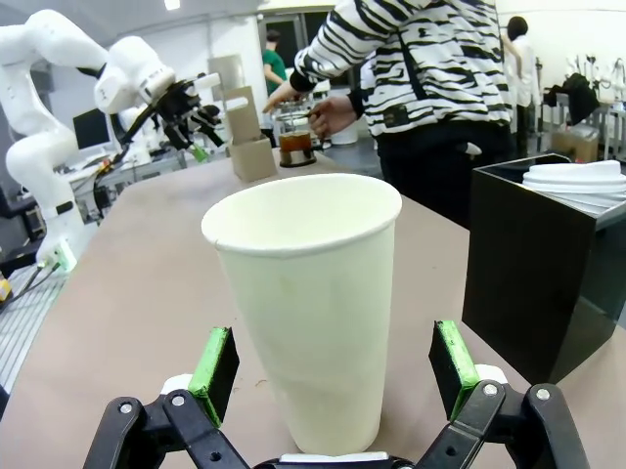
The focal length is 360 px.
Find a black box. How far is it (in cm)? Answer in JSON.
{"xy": [546, 283], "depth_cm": 19.3}
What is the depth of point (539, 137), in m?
4.261
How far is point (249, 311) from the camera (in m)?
0.143
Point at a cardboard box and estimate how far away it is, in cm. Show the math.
Location: (252, 156)
Edges: (233, 165), (272, 154)
Apparent span = sqrt((272 - 233)^2 + (165 - 154)^2) = 41 px
Actual span: about 9.9 cm
Depth = focal length * actual span / apparent span = 360 * 9.9 / 41 = 86.9 cm
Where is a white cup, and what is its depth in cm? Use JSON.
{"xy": [329, 249], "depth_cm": 12.0}
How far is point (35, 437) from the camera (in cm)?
21.4
